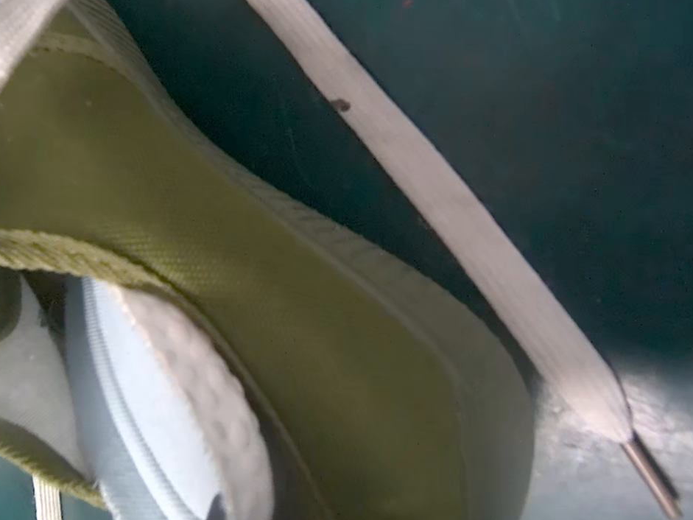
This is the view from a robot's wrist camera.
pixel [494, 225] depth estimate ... 0.13 m.
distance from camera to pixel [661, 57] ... 0.11 m.
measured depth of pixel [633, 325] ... 0.13 m.
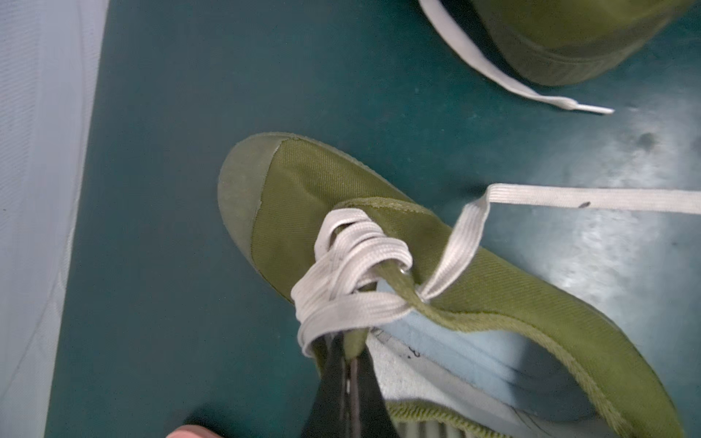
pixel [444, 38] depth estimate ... 0.16 m.
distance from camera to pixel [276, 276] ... 0.18 m.
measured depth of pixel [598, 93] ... 0.15 m.
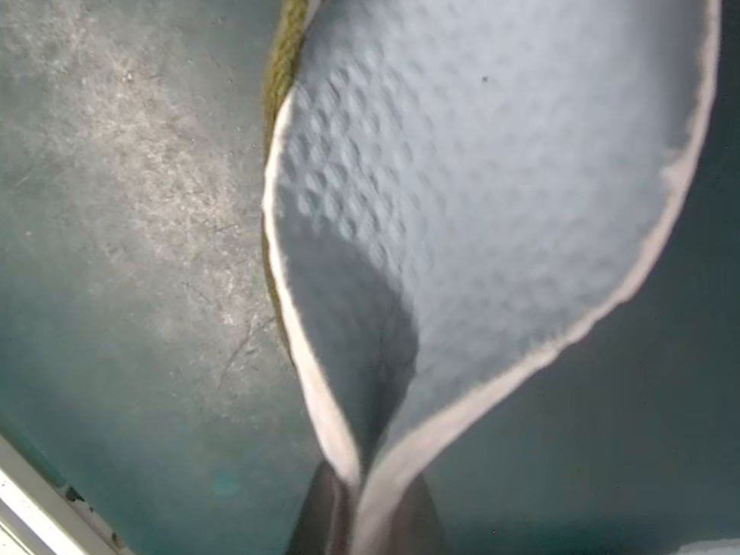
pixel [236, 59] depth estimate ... 0.16 m.
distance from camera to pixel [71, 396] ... 0.21 m.
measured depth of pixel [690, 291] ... 0.20 m.
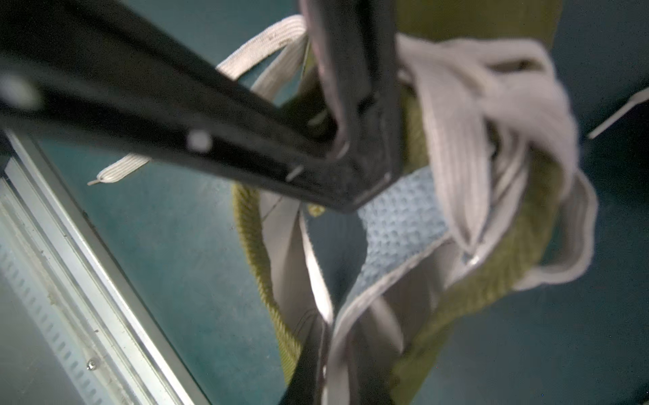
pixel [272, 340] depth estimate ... 0.18 m.
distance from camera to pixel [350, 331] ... 0.08 m.
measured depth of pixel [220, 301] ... 0.19 m.
